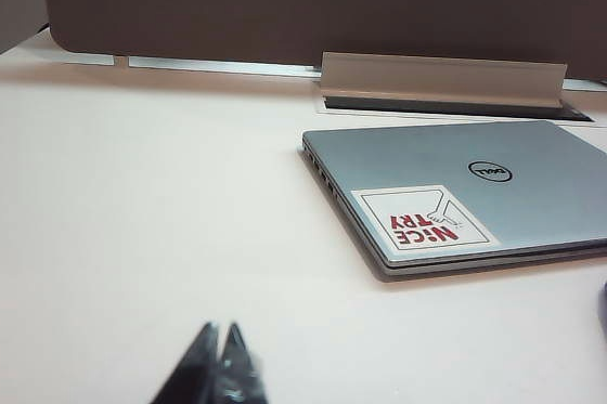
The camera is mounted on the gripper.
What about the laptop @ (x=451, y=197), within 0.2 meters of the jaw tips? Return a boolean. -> False
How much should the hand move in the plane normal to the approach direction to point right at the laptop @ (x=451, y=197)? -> Right by 0.170 meters; down by 0.177 meters
